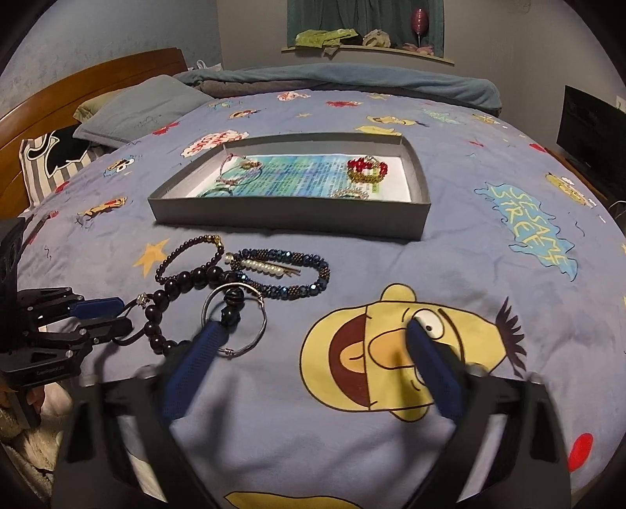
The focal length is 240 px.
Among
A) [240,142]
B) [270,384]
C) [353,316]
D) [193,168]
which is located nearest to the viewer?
[270,384]

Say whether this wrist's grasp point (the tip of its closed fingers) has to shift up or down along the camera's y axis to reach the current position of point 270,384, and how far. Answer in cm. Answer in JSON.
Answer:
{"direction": "down", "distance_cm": 3.9}

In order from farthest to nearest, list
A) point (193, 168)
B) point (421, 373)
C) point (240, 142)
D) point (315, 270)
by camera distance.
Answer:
point (240, 142) > point (193, 168) > point (315, 270) > point (421, 373)

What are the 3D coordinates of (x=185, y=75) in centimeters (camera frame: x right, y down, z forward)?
(-78.6, -114.8, 104.6)

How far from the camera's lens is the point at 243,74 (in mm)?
1018

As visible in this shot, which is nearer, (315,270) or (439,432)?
(439,432)

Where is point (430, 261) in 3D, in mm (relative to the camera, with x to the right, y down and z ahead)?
(89, 3, 161)

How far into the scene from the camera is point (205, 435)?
0.344 ft

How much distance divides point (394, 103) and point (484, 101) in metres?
0.570

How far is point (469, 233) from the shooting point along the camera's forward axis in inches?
7.42

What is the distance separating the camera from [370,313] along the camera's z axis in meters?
0.148

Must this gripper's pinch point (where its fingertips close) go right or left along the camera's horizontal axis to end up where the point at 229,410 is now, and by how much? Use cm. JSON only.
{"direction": "left", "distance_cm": 4.9}

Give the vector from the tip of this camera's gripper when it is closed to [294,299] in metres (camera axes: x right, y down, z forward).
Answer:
(-0.012, -0.008, 0.033)

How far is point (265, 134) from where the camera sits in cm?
47.1

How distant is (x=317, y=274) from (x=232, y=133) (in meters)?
0.496

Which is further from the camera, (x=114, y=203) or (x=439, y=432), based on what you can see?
(x=114, y=203)

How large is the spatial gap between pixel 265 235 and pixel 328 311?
92 millimetres

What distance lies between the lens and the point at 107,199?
355 mm

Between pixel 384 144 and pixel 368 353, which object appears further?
pixel 384 144

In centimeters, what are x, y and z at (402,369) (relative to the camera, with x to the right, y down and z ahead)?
(5.3, 6.4, 12.0)

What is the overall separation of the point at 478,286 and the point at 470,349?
46 mm

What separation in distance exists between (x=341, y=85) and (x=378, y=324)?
1.225m

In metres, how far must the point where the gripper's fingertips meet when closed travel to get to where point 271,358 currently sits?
0.037

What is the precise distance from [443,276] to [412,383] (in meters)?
0.078

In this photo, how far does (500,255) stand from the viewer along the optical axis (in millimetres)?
167

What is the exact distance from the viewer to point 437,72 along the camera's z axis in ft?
4.916

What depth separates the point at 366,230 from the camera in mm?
191
